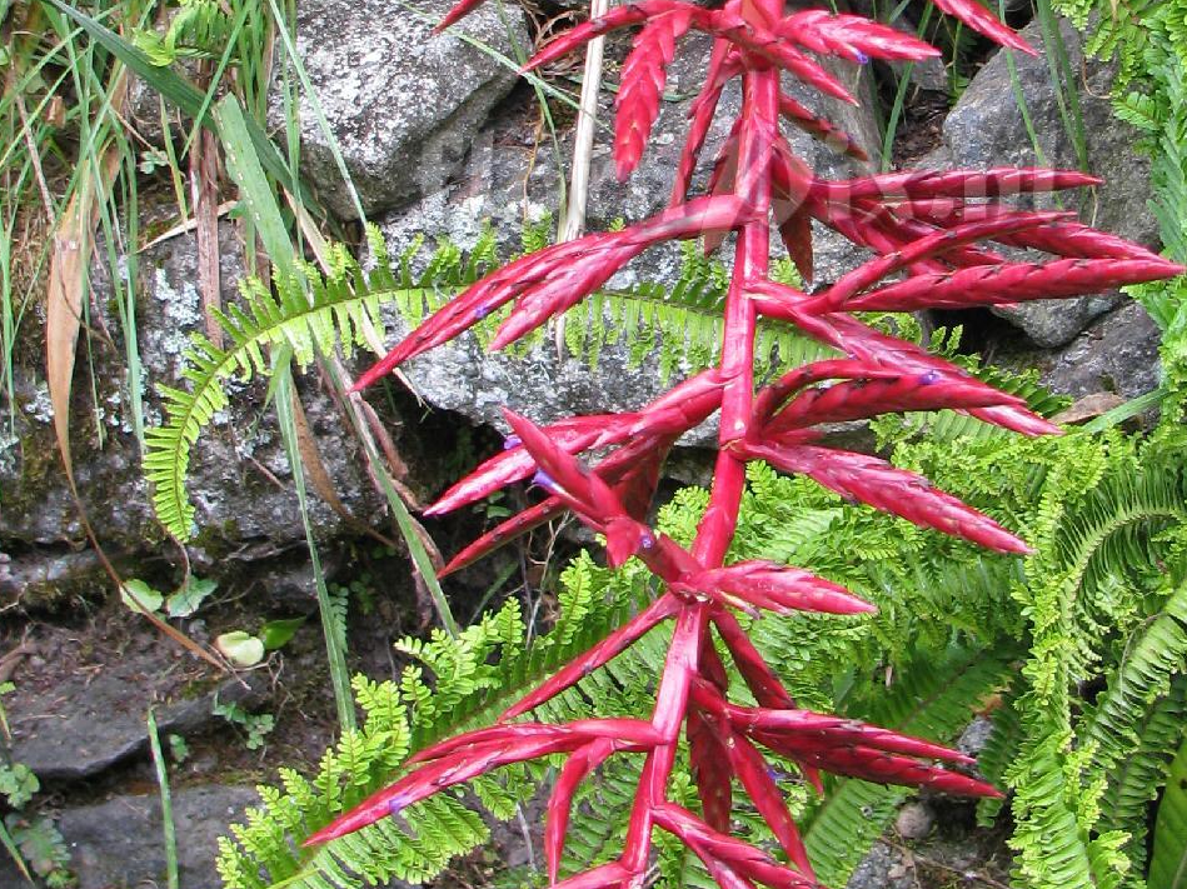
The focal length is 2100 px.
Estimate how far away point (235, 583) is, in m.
1.07
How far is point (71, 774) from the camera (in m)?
1.02
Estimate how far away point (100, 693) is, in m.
1.05
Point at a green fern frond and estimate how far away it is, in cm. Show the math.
Location: (289, 343)
Endpoints: (144, 453), (447, 243)
Size in pixels = sqrt((447 - 144)^2 + (453 - 243)^2) = 369 px
True size: about 15.2 cm
Depth = focal length * true size / size in pixels = 2100 * 15.2 / 369 = 86.5 cm
